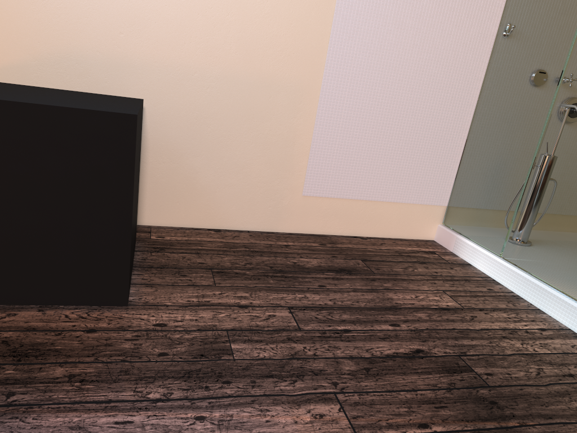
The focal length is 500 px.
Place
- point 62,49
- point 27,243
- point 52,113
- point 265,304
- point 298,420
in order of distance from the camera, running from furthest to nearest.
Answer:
point 62,49 > point 265,304 > point 27,243 > point 52,113 > point 298,420

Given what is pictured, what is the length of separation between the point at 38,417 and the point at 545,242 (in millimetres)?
2435

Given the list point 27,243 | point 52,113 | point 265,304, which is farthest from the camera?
point 265,304

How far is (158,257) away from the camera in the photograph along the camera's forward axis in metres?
2.59

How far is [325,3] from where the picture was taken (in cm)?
286

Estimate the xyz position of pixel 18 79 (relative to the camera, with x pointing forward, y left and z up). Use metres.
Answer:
(2.61, 1.41, 0.82)

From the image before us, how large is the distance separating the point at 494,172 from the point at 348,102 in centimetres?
99

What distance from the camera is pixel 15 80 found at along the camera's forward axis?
2.61 meters

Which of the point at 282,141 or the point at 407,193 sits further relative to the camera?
the point at 407,193

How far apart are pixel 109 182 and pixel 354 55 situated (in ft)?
5.90

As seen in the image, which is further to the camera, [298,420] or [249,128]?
[249,128]

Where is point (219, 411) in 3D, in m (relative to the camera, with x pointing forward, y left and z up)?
(1.50, 0.21, -0.53)

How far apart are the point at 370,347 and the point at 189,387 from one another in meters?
0.75

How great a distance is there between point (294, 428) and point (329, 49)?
2.23m

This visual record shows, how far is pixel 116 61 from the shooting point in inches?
106

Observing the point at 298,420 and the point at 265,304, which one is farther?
the point at 265,304

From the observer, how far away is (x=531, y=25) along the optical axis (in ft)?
9.37

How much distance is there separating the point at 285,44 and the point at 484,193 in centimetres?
152

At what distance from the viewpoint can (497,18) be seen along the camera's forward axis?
3114 mm

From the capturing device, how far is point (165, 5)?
2.67 metres

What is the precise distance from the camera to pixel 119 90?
2749 mm

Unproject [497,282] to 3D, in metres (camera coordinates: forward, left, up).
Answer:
(2.91, -1.22, -0.27)

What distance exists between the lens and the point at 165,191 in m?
3.01
